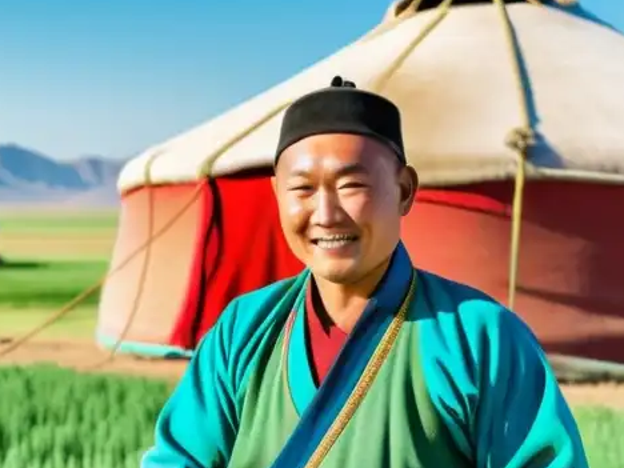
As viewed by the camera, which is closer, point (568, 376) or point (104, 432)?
point (104, 432)

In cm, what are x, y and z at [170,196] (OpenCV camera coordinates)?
(-111, -29, 984)

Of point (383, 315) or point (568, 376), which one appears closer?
point (383, 315)

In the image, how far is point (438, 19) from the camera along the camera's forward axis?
10.1 meters

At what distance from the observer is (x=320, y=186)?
1.77m

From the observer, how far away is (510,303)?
28.2ft

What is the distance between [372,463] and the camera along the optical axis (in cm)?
170

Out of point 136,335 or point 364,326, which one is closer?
point 364,326

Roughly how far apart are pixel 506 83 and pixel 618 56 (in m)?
1.19

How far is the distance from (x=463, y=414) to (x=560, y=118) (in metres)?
7.58

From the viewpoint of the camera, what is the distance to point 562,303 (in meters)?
8.74

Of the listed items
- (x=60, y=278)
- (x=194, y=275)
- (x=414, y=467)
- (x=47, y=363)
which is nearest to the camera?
(x=414, y=467)

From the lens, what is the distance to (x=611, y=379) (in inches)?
347

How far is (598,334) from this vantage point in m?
8.77

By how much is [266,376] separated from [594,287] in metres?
7.21

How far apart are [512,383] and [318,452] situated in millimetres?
277

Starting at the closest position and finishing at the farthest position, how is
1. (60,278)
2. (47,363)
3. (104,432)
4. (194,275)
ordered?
(104,432), (47,363), (194,275), (60,278)

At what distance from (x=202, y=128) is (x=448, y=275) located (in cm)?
249

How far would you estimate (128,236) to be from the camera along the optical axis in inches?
417

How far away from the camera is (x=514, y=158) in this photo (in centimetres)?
863

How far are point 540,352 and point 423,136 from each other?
7.19 m

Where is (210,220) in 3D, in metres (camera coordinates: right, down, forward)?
(-0.76, -0.10, 9.35)

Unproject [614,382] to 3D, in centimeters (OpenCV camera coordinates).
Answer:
(203, 101, 876)
